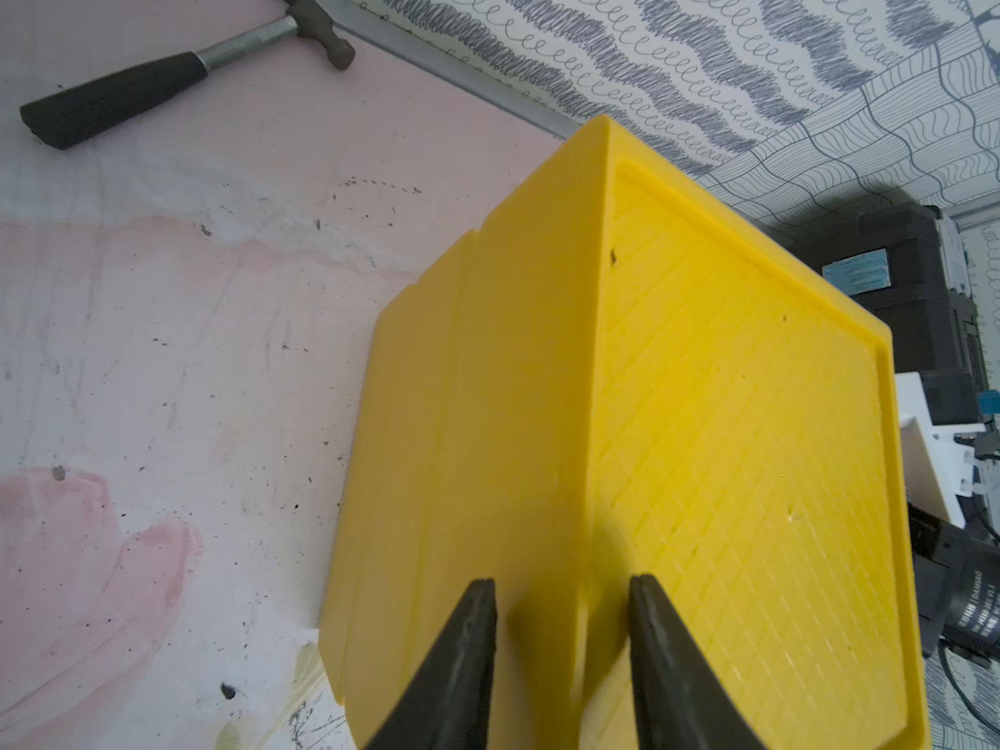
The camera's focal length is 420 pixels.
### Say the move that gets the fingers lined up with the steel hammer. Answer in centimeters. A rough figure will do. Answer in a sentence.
Lining up the fingers on the steel hammer means moving them 24 cm left and 10 cm up.

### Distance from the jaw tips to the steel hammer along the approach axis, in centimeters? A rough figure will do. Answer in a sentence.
Looking down the gripper's axis, the fingertips are behind the steel hammer by 17 cm.

